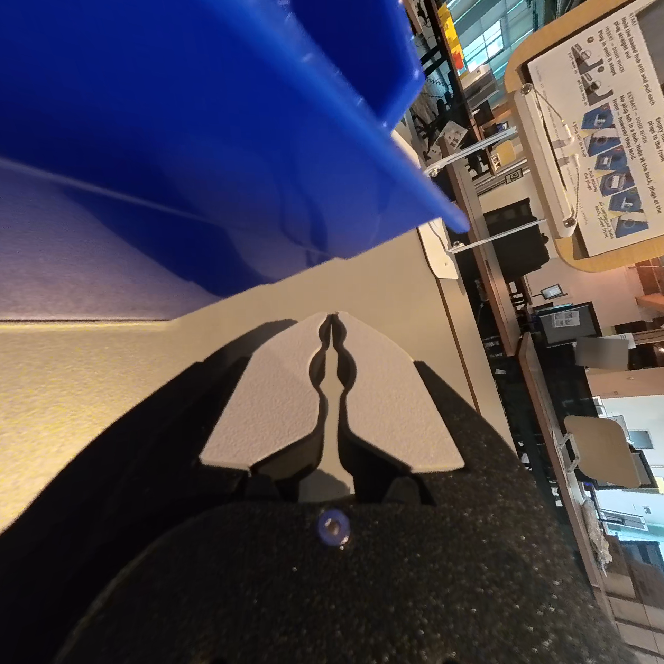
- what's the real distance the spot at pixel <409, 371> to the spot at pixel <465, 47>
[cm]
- around 728.2 cm
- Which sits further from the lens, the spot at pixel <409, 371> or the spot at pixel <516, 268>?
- the spot at pixel <516, 268>
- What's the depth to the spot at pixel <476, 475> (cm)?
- around 6.1 cm
